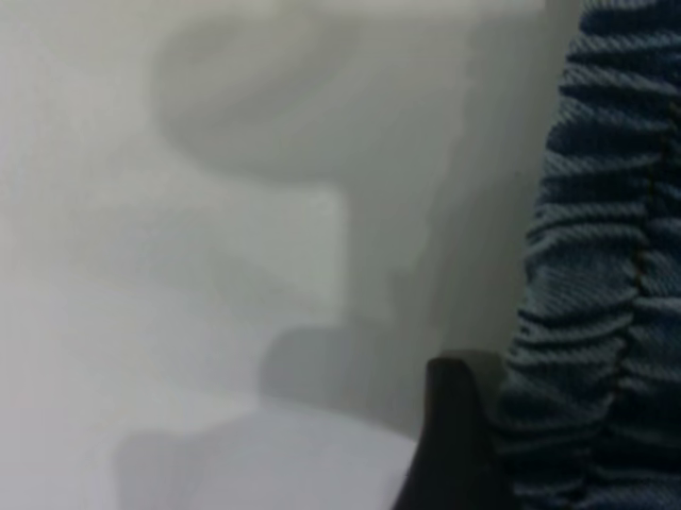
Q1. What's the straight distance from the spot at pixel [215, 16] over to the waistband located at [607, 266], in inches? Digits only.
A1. 2.9

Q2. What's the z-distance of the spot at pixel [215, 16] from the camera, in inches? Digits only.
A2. 4.2

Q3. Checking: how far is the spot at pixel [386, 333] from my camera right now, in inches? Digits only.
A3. 4.7

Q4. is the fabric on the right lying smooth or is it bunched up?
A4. it's bunched up into lots of small gathers.

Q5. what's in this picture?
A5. a close, blurry view of gathered blue denim along the right side of a pale surface, with soft shadows on the surface and a dark gripper tip at the bottom.

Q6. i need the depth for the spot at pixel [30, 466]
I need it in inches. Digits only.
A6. 4.8

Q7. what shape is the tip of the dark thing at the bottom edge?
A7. it's a narrow, blunt tip with rounded corners.

